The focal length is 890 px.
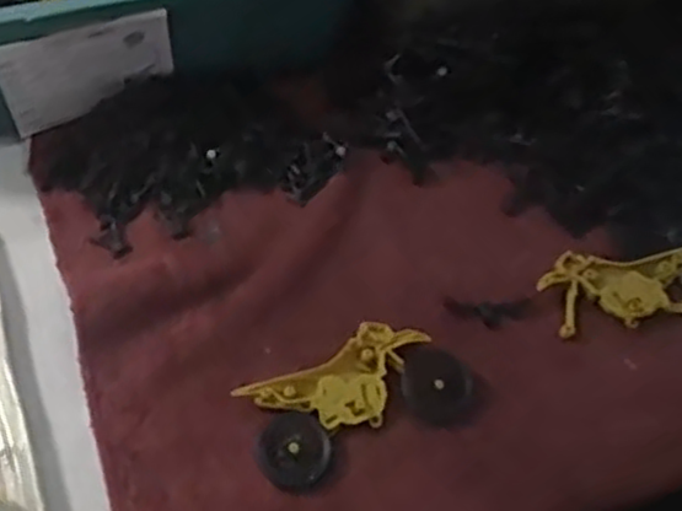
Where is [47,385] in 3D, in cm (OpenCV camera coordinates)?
(-15.5, 6.8, 46.2)

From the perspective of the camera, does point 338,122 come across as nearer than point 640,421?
No

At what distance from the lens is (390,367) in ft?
1.56

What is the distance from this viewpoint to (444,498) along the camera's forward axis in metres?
0.44

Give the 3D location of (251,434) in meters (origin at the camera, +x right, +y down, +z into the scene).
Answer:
(-0.046, 0.091, 0.449)

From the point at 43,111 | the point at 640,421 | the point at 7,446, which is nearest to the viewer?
the point at 7,446

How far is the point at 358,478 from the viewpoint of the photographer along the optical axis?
1.465ft

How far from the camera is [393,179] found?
568 millimetres

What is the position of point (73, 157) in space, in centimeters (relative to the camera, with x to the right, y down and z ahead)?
(-16.2, -5.9, 53.2)

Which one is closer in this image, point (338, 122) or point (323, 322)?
point (323, 322)

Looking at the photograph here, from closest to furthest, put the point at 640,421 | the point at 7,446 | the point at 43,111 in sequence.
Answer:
the point at 7,446 < the point at 640,421 < the point at 43,111

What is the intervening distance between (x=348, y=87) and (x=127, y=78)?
14.6 centimetres

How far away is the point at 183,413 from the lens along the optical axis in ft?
1.49

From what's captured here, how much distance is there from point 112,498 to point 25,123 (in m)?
0.25

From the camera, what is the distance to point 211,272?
504mm

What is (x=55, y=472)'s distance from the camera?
0.44 meters

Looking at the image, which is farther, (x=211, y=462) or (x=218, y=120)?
(x=218, y=120)

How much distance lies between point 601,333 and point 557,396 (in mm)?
49

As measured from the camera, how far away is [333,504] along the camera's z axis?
43.8cm

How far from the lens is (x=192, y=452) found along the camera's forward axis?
0.44 meters

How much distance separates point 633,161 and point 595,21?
99 mm

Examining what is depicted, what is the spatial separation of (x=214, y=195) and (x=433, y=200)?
138mm

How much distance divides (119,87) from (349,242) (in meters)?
0.18
